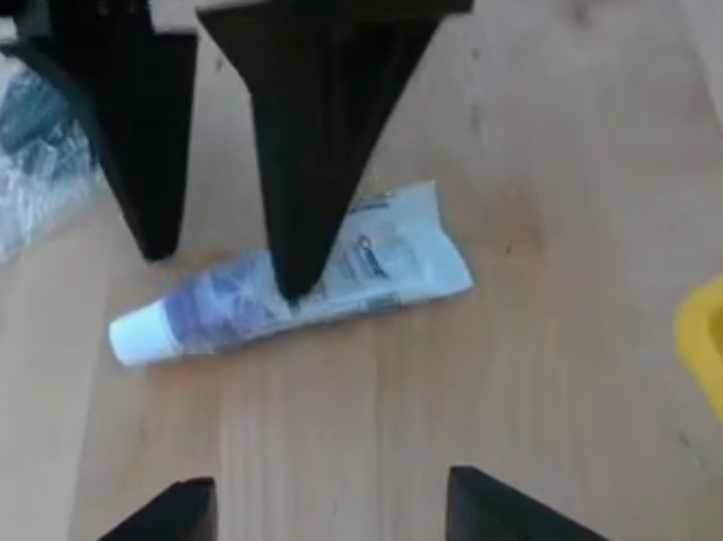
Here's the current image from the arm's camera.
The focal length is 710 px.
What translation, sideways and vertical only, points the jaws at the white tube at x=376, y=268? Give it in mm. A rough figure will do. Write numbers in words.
Twenty-two millimetres right, then fifteen millimetres up.

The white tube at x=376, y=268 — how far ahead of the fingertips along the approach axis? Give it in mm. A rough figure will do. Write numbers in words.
Ninety-eight millimetres.

